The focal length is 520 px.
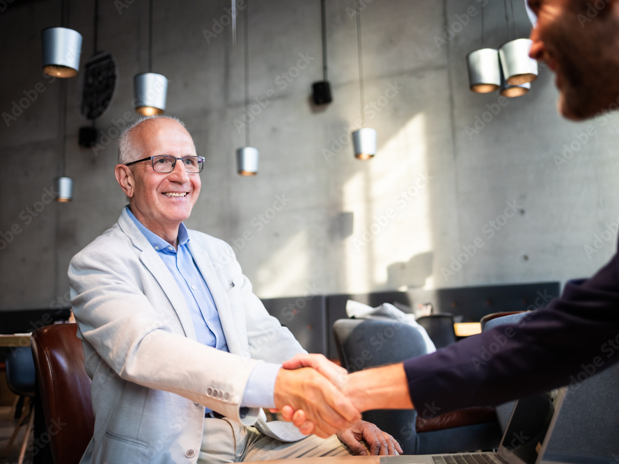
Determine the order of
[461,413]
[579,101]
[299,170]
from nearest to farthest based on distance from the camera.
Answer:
[579,101] < [461,413] < [299,170]

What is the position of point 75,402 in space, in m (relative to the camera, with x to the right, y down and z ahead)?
(-0.57, 0.42, 1.27)

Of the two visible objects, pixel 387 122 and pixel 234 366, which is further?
pixel 387 122

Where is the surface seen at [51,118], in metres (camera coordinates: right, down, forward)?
(-3.59, -1.58, 7.27)

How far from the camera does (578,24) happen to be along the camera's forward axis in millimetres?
644

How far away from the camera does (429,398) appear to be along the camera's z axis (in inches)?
35.0

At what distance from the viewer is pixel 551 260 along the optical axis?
191 inches

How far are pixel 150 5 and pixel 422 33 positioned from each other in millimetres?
3641

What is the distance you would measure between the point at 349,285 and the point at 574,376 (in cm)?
468

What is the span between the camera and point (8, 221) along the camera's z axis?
7.38 m

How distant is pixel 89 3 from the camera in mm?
7301

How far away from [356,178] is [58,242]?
4138 mm

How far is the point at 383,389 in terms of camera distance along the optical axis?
0.98 m

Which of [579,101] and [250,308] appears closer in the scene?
[579,101]

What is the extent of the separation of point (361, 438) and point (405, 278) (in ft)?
13.3

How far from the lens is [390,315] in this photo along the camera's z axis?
2762 mm

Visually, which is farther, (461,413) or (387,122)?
(387,122)

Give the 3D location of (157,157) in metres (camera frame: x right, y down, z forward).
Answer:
(-0.47, -0.23, 1.60)

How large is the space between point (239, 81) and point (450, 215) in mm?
2972

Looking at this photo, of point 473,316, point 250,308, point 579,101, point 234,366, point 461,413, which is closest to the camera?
point 579,101

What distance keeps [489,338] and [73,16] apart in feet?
26.6

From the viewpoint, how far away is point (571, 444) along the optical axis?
91 centimetres

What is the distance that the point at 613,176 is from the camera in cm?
472
